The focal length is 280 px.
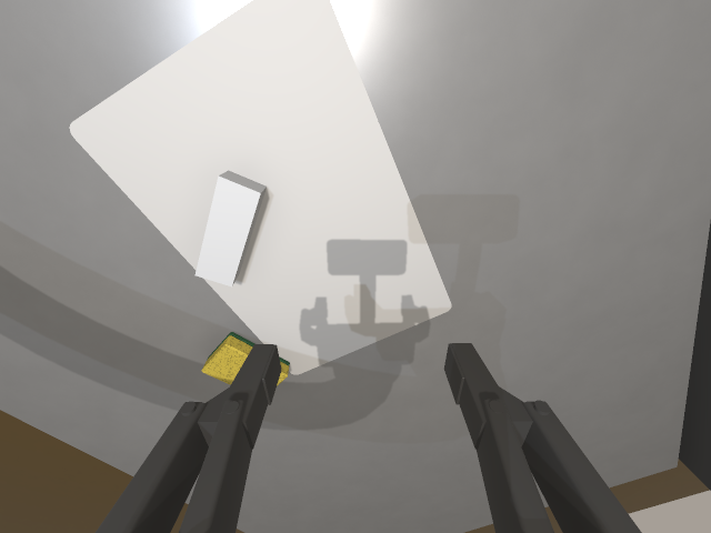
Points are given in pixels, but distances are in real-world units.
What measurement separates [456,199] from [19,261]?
466 millimetres

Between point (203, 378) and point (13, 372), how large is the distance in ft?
0.765

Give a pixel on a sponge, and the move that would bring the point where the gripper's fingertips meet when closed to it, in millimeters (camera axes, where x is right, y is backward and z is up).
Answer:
(233, 359), offset (-155, -219, -74)

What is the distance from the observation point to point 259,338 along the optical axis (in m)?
0.366

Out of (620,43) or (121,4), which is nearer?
(121,4)

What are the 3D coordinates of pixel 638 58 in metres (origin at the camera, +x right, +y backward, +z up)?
(0.254, -0.250, 0.187)

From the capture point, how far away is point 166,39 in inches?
8.58

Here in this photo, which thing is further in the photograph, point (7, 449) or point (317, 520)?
point (7, 449)

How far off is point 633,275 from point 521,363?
189 mm

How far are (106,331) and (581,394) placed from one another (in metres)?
0.730

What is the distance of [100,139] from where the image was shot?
0.245m

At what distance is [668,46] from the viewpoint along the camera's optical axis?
24.7 centimetres

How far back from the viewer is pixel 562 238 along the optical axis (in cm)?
33.2

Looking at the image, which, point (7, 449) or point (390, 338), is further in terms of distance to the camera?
point (7, 449)

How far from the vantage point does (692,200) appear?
1.057ft

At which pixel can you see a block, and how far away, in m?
[229, 228], 0.264 m

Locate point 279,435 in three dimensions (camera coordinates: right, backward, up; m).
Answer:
(-0.129, -0.472, -0.287)

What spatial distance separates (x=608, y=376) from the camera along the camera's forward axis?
1.533 feet

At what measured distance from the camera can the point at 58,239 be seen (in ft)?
0.936
